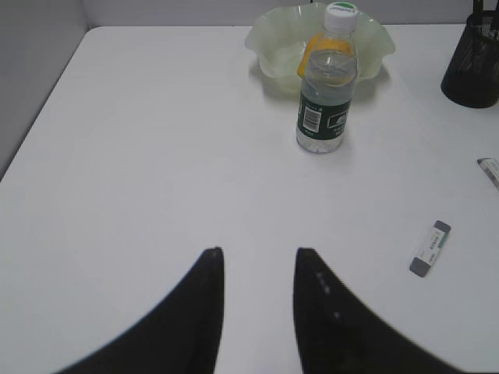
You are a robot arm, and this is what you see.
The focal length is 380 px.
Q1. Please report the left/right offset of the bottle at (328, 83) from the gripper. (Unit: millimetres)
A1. Looks like 78 millimetres to the right.

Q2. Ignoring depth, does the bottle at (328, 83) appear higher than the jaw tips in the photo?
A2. Yes.

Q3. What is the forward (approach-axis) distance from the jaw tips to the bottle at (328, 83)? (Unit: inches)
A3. Approximately 12.2 inches.

